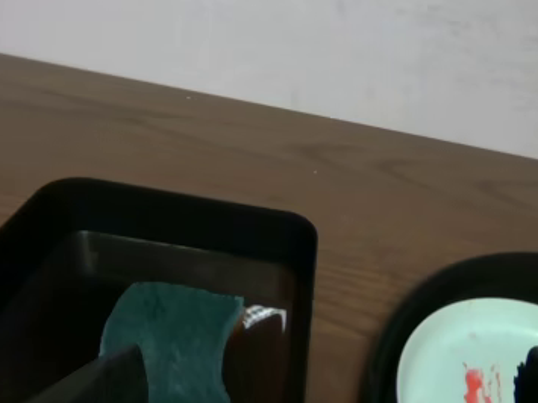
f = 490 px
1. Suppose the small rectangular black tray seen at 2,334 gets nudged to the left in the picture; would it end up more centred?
No.
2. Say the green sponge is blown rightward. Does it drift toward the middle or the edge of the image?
The middle.
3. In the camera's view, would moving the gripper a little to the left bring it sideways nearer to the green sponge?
Yes.
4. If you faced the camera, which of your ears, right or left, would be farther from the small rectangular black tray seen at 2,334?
Left.
